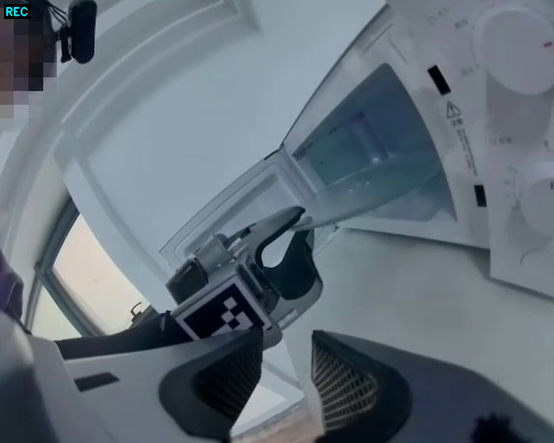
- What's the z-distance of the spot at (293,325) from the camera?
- ~10.5 in.
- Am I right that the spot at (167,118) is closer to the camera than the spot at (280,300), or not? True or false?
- False.
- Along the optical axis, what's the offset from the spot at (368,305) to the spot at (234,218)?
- ~7.0 in.
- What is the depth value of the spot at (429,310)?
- ~5.1 in.
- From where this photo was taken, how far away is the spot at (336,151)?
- ~16.2 in.
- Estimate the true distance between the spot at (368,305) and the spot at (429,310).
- ~3.2 in.
